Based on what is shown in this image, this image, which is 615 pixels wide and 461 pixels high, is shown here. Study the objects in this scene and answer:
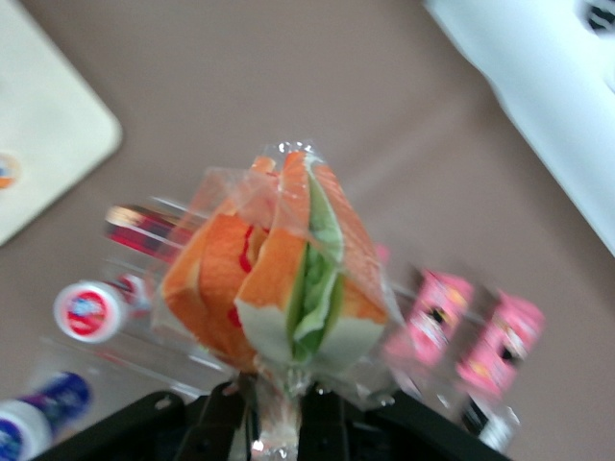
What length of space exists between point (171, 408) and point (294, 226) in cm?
6.2

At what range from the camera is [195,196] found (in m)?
0.511

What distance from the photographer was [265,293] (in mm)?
88

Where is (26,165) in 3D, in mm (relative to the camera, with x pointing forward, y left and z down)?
(512, 399, -92)

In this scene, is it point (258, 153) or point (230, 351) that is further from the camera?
point (258, 153)

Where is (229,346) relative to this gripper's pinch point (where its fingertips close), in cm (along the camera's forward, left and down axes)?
(-5.5, 1.3, -2.2)

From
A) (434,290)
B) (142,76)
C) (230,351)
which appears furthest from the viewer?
(142,76)

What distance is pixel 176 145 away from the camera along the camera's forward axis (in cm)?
51.4

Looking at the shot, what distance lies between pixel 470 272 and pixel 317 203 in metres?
0.468

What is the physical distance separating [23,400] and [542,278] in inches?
24.00

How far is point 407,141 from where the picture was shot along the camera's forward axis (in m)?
0.515

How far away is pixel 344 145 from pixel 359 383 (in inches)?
17.14

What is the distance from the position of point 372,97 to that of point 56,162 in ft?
1.477

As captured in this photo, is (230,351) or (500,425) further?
(500,425)

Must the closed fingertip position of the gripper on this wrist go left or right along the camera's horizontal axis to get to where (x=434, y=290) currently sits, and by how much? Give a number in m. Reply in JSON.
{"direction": "right", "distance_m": 0.164}

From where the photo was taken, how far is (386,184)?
0.516 metres

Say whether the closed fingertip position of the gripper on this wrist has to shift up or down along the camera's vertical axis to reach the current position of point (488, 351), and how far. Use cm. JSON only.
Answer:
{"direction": "down", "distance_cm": 9.7}

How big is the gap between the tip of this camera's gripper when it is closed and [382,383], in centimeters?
22.4

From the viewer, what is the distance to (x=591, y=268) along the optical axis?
518 millimetres

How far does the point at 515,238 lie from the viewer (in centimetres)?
51.7

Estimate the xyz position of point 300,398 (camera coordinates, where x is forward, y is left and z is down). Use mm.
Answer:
(107, 3, 49)

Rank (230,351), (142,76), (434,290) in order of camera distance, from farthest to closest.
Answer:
(142,76)
(434,290)
(230,351)

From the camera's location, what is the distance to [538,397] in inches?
20.54

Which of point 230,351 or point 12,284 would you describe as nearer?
point 230,351

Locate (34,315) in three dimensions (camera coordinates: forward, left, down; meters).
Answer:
(0.517, 0.392, 0.119)

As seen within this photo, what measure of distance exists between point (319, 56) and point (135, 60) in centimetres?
25.8

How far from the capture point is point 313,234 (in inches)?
3.98
